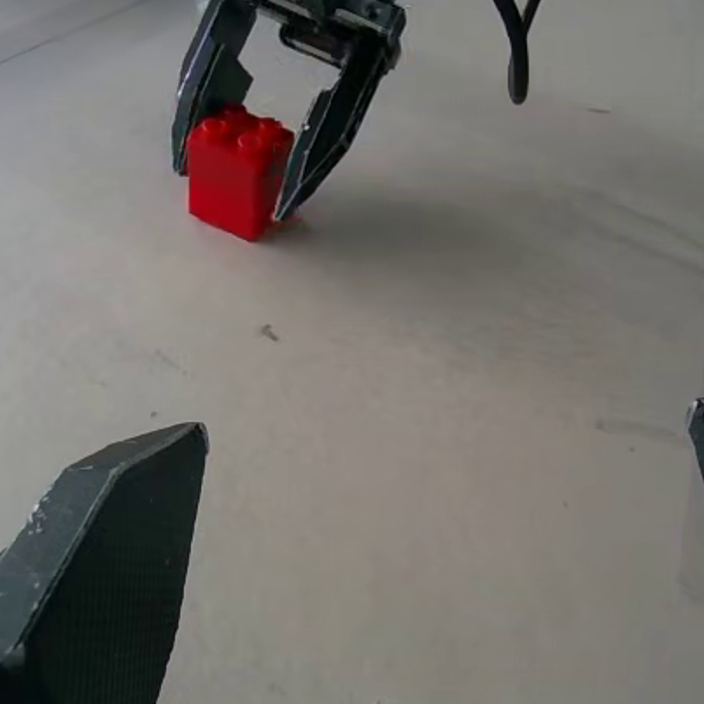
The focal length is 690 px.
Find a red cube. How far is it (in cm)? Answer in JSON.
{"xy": [239, 170], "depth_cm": 26.3}
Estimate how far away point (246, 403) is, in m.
0.22
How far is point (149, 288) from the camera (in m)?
0.25
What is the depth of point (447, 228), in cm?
30.4
